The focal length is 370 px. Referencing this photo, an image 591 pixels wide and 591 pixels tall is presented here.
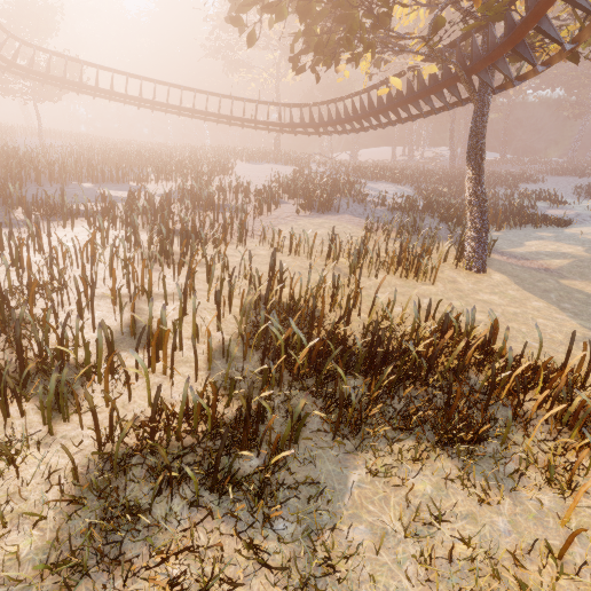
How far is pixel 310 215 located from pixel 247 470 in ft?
50.6

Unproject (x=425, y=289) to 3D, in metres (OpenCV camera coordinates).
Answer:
(4.16, -0.24, 12.23)

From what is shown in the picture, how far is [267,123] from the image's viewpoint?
26114 millimetres

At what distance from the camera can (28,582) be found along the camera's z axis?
3.56 meters

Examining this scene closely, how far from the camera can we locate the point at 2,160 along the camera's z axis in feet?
61.3

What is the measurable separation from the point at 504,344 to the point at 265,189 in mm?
16049

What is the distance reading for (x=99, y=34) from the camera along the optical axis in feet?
230

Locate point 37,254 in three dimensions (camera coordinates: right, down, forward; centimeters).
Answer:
(-766, -122, 1026)

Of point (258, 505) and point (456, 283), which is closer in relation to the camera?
point (258, 505)

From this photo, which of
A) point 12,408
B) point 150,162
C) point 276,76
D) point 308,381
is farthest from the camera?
point 276,76

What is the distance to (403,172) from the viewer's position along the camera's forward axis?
42994mm

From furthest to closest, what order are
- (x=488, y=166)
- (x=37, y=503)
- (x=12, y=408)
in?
(x=488, y=166) > (x=12, y=408) > (x=37, y=503)

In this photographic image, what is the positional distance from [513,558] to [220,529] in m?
3.56

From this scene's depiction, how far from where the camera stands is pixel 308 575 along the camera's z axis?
416 cm

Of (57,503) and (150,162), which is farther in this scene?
(150,162)

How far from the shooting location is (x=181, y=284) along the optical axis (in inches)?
376

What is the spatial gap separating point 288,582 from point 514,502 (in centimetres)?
356

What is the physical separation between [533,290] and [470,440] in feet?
30.7

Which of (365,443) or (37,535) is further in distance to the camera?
(365,443)

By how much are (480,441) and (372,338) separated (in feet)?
8.05

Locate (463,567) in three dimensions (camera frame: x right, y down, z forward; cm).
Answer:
(199, 325, 471)

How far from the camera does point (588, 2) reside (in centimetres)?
879

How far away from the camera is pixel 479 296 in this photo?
1226cm
